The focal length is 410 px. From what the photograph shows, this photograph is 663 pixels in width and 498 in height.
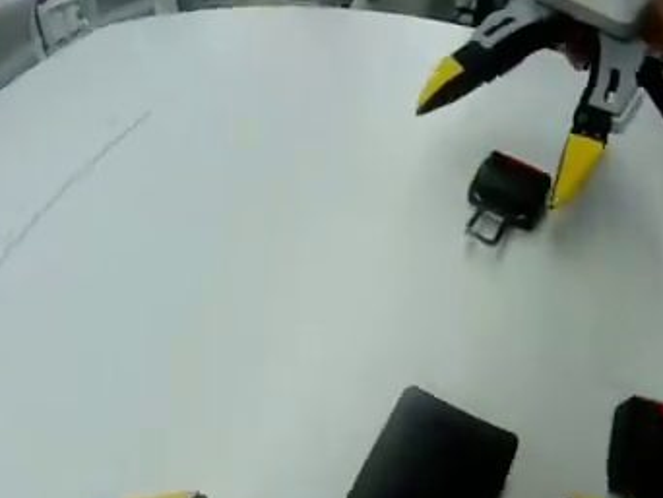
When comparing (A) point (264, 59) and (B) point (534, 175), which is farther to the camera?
(A) point (264, 59)

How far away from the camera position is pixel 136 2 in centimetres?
238.2

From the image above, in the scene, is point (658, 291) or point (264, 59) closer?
point (658, 291)

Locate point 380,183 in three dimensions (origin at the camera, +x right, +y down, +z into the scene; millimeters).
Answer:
(33, -46, 278)

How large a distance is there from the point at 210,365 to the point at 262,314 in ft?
0.122

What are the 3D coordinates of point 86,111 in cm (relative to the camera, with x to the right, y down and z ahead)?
(-28.8, -16.9, 40.1)

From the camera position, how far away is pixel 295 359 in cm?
18.6

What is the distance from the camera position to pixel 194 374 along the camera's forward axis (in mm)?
180

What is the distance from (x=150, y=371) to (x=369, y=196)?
0.170 meters

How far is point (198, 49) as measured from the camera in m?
0.516

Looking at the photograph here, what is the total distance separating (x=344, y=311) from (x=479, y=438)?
0.097 m

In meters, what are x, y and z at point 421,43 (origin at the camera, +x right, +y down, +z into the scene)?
(0.118, -0.296, 0.523)

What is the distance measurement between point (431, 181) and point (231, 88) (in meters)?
0.245

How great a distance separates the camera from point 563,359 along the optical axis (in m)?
0.182

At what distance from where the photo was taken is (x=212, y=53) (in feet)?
1.630

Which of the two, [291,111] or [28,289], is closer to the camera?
[28,289]

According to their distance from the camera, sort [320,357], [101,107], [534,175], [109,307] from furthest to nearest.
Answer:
[101,107] > [534,175] > [109,307] > [320,357]

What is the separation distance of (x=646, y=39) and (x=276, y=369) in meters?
0.311

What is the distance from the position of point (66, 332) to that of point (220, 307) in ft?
0.314

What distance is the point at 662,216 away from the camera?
0.272 m

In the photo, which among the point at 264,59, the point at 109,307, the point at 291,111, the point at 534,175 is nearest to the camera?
the point at 109,307

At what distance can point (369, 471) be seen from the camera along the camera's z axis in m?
0.124

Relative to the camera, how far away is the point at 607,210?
270mm
